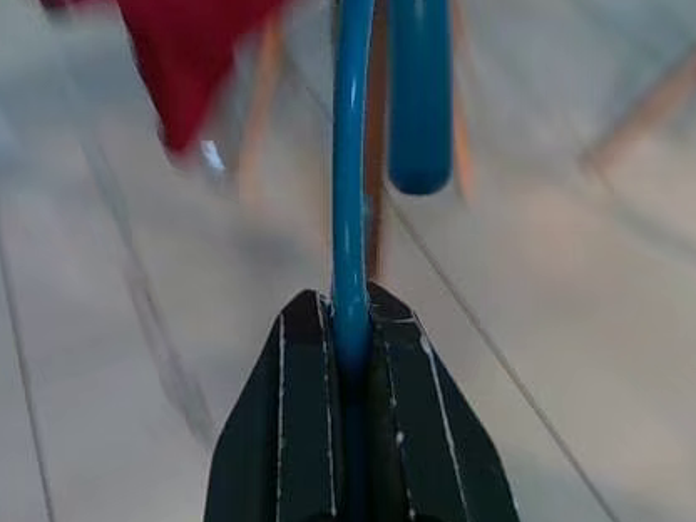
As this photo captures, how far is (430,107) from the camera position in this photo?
71 mm

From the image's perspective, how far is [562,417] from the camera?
33.75 inches

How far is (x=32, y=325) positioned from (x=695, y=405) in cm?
87.2

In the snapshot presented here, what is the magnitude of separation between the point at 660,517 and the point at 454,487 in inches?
33.84

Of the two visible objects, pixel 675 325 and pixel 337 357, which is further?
pixel 675 325

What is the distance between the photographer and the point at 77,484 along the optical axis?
0.819 meters

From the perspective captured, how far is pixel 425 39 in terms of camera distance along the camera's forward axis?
0.229 ft

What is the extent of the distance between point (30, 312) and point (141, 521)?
13.60 inches

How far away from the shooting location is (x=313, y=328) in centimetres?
8.6

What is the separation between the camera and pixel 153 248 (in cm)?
99.4

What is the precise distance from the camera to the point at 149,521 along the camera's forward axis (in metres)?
0.797

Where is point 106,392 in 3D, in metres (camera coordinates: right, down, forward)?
(-0.319, 0.173, 0.881)

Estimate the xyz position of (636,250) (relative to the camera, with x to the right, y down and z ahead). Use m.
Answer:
(0.395, -0.016, 0.963)

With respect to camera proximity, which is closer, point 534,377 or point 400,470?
point 400,470

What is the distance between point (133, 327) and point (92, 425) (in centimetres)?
14.2

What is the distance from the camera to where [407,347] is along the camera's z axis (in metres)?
0.083

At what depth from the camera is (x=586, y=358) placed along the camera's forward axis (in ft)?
2.919

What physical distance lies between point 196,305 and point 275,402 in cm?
88.7

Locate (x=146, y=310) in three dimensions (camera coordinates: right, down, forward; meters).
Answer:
(-0.284, 0.070, 0.941)
